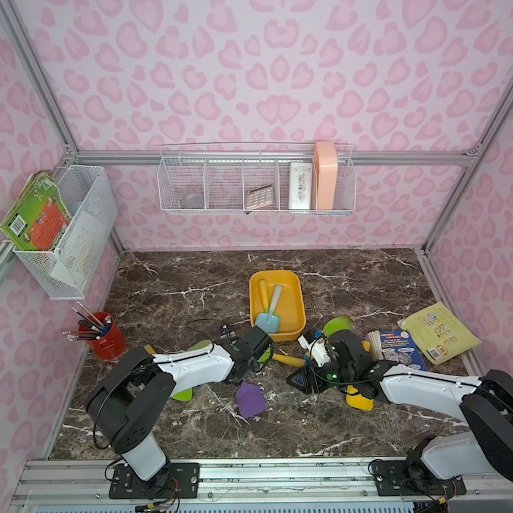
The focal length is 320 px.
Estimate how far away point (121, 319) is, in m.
1.042
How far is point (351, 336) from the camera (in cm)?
71.0
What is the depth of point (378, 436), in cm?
81.3
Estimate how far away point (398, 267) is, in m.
1.177
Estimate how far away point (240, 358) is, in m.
0.649
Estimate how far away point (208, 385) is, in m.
0.897
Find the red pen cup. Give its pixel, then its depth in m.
(107, 340), 0.883 m
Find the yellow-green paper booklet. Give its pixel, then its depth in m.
(433, 329), 1.005 m
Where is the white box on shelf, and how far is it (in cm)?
(300, 173), 93.6 cm
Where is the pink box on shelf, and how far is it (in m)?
(326, 162), 0.827 m
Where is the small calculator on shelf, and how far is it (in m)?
(260, 197), 0.960 m
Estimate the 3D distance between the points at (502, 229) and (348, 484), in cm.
79.6
